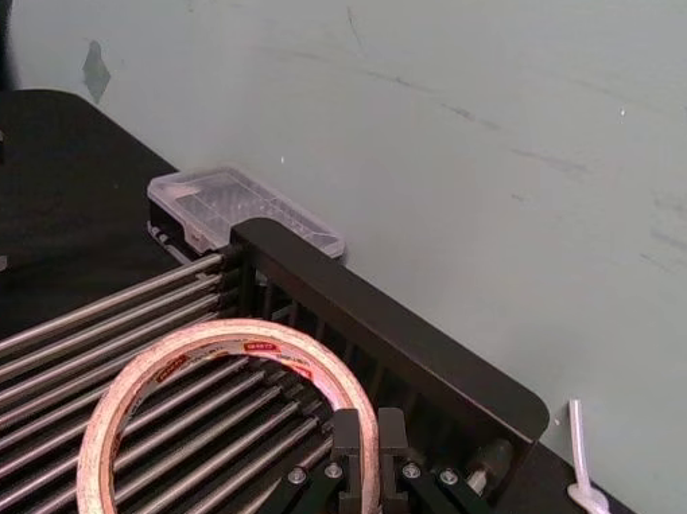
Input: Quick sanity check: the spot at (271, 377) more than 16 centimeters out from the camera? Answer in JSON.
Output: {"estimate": true}
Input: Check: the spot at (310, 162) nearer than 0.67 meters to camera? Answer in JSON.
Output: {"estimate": true}
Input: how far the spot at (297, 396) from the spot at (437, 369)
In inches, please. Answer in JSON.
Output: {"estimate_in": 4.1}
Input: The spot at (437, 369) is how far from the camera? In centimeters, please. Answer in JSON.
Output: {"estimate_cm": 26.3}
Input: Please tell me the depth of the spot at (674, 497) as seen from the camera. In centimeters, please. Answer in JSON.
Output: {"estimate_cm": 30.6}
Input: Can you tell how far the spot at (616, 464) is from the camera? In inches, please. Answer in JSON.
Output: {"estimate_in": 12.8}
